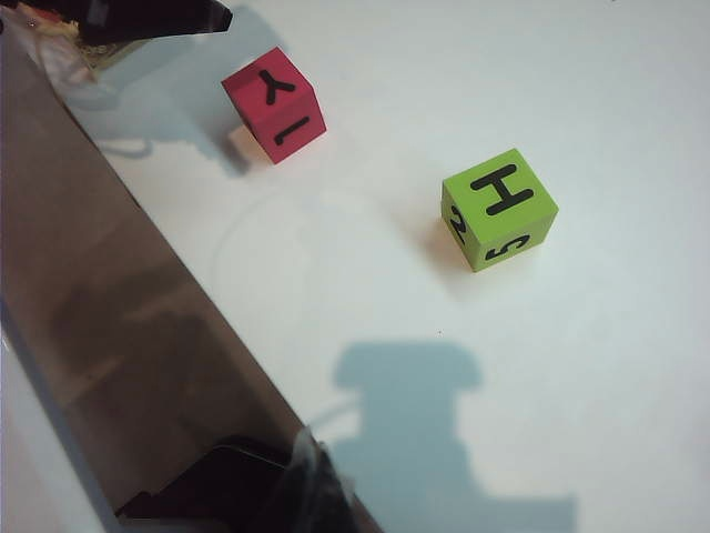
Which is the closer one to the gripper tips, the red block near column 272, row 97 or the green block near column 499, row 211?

The green block

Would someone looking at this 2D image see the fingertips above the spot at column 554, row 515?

Yes

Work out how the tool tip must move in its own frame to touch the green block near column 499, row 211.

Right by 0.088 m, down by 0.050 m and forward by 0.217 m

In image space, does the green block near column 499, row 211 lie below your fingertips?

No

